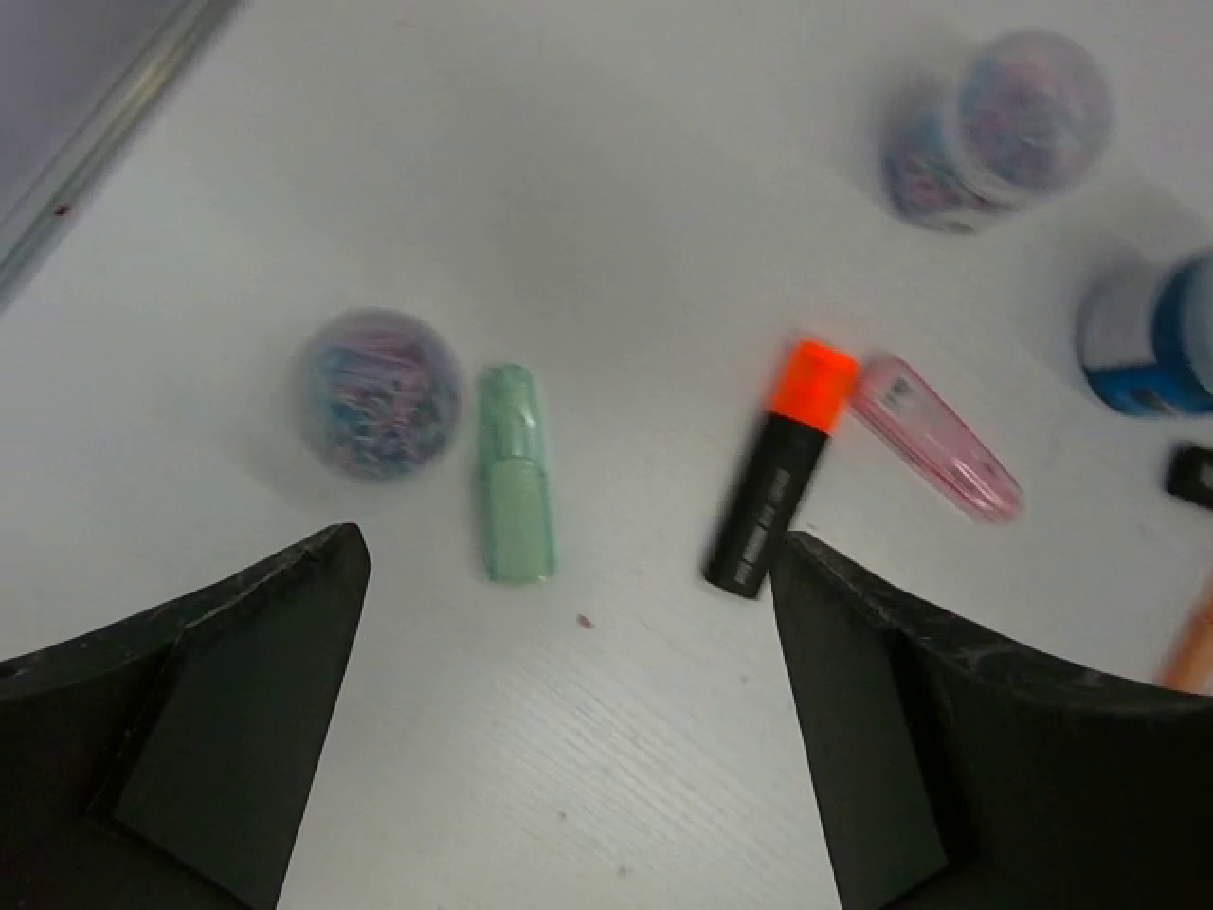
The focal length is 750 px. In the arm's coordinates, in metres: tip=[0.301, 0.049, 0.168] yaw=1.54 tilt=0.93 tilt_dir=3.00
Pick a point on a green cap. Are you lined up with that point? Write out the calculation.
Green cap: pixel (520, 550)
Going straight down, the gripper lands at: (531, 519)
Offset right in the image ≈ -0.005 m
Offset up in the image ≈ -0.011 m
Image right, in the arm's axes = (cos(yaw), sin(yaw)) = (cos(1.54), sin(1.54)) = (0.031, 1.000)
Image up, in the arm's axes = (-sin(yaw), cos(yaw)) = (-1.000, 0.031)
Move = offset right × image right + offset up × image up = -0.005 × (0.031, 1.000) + (-0.011) × (-1.000, 0.031) = (0.011, -0.005) m
New position = tip + move = (0.301, 0.049) + (0.011, -0.005) = (0.312, 0.044) m
Length of the move = √(0.011² + (-0.005)²) = 0.012 m
Lined up (within 0.02 m)? 0.012 < 0.02, so yes
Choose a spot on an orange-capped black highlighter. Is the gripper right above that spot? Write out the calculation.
Orange-capped black highlighter: pixel (819, 374)
Going straight down, the gripper lands at: (531, 519)
Offset right in the image ≈ 0.112 m
Offset up in the image ≈ 0.057 m
Image right, in the arm's axes = (cos(yaw), sin(yaw)) = (cos(1.54), sin(1.54)) = (0.031, 1.000)
Image up, in the arm's axes = (-sin(yaw), cos(yaw)) = (-1.000, 0.031)
Move = offset right × image right + offset up × image up = 0.112 × (0.031, 1.000) + 0.057 × (-1.000, 0.031) = (-0.054, 0.114) m
New position = tip + move = (0.301, 0.049) + (-0.054, 0.114) = (0.247, 0.163) m
Length of the move = √((-0.054)² + 0.114²) = 0.126 m
Lined up (within 0.02 m)? 0.126 ≥ 0.02, so no
